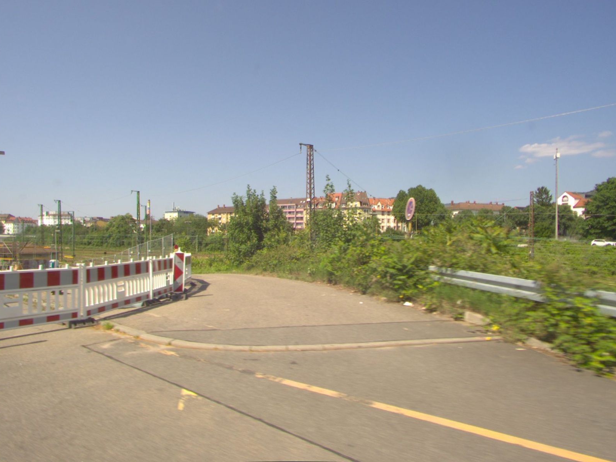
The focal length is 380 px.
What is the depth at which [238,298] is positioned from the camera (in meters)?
9.75

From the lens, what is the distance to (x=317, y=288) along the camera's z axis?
11829mm

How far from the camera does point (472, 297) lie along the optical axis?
705 cm

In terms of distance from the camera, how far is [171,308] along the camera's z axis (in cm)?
821

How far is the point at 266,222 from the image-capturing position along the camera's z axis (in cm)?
2382

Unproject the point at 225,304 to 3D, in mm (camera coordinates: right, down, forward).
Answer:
(-1930, 1660, 8763)

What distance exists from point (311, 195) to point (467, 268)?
2780 centimetres

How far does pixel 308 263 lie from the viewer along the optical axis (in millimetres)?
15588

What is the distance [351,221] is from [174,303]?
33.6ft

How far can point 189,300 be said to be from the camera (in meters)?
9.43

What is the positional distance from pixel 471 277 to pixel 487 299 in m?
0.74

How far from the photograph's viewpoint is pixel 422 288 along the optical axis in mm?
8330

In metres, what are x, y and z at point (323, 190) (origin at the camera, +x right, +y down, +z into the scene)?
(0.70, -1.80, 17.57)

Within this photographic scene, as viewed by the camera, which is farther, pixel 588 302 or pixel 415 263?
pixel 415 263

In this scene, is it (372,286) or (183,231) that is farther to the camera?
(183,231)

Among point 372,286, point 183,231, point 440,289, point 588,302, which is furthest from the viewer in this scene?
point 183,231

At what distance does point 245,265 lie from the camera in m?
21.9

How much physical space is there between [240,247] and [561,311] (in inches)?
771

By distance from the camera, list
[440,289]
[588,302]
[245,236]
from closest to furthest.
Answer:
1. [588,302]
2. [440,289]
3. [245,236]

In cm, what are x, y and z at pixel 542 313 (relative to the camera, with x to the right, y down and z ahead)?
(314, 107, 520)

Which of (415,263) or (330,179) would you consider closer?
(415,263)

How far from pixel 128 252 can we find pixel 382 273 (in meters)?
25.4

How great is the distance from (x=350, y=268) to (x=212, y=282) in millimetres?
5480
